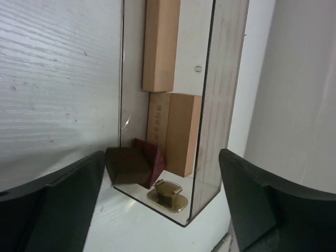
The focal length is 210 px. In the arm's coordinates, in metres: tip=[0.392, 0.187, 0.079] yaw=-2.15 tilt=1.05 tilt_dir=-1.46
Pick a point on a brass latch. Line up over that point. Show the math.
Brass latch: pixel (168, 196)
Spot straight below the gripper: (113, 139)
Offset right in the image ≈ 0.022 m
Offset up in the image ≈ -0.052 m
Image right, in the arm's axes = (cos(yaw), sin(yaw)) = (cos(-2.15), sin(-2.15)) = (-0.547, -0.837)
Image up, in the arm's axes = (-sin(yaw), cos(yaw)) = (0.837, -0.547)
Move = offset right × image right + offset up × image up = 0.022 × (-0.547, -0.837) + (-0.052) × (0.837, -0.547) = (-0.056, 0.010) m
New position = tip + move = (0.392, 0.187) + (-0.056, 0.010) = (0.336, 0.197) m
Length of the move = √((-0.056)² + 0.010²) = 0.057 m
Lined up before the move (within 0.02 m)? 0.057 ≥ 0.02, so no
